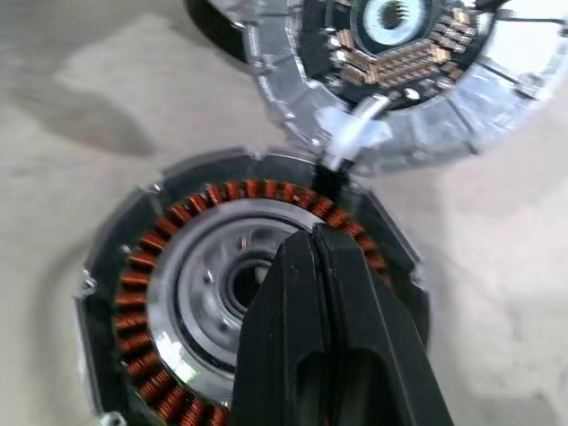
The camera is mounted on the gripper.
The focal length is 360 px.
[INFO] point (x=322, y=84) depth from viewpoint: 10.6 cm
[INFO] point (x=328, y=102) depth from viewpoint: 10.5 cm
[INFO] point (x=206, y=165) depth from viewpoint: 10.8 cm
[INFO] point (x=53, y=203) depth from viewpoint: 13.2 cm
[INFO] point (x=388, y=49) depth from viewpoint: 9.9 cm
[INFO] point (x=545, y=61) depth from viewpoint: 8.5 cm
